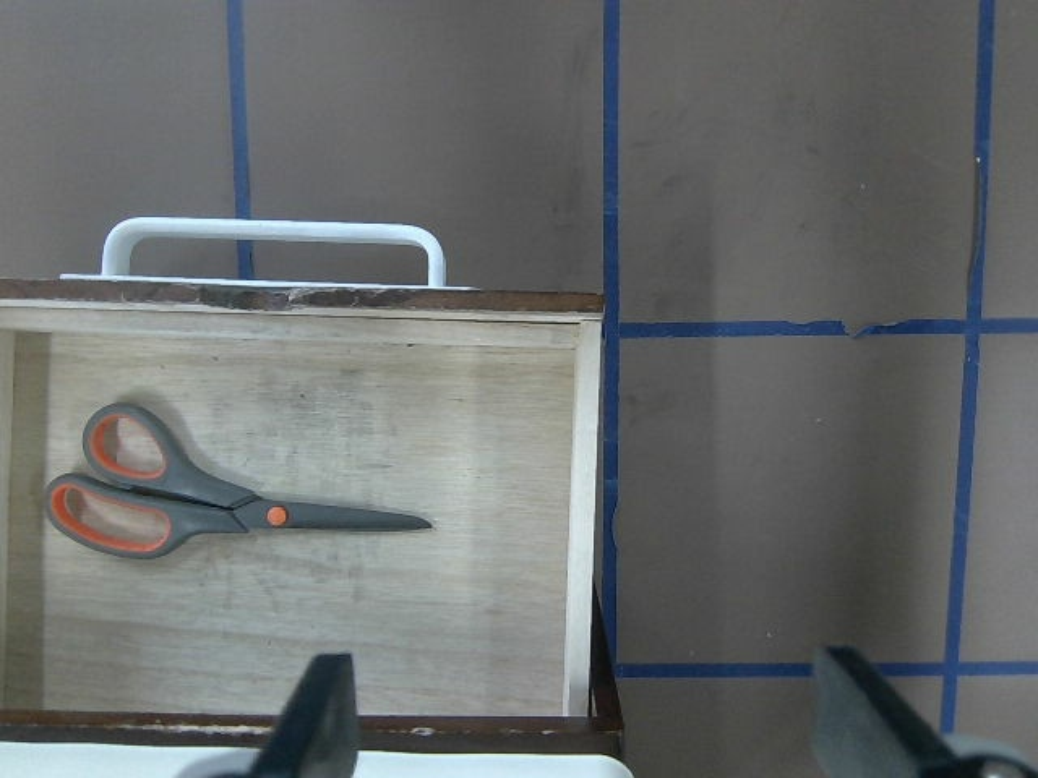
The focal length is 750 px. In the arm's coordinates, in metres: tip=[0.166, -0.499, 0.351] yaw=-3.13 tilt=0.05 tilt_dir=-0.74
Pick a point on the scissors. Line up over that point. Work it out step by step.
Scissors: at (164, 501)
Going straight down, the gripper lands at: (563, 473)
Offset right in the image ≈ -0.210 m
Offset up in the image ≈ -0.012 m
Image right, in the arm's axes = (cos(yaw), sin(yaw)) = (cos(-3.13), sin(-3.13)) = (-1.000, -0.012)
Image up, in the arm's axes = (-sin(yaw), cos(yaw)) = (0.012, -1.000)
Move = offset right × image right + offset up × image up = -0.210 × (-1.000, -0.012) + (-0.012) × (0.012, -1.000) = (0.210, 0.015) m
Target = tip + move = (0.166, -0.499) + (0.210, 0.015) = (0.376, -0.484) m
Distance to move = √(0.210² + 0.015²) = 0.211 m
Lined up already (within 0.02 m)? 0.211 ≥ 0.02, so no
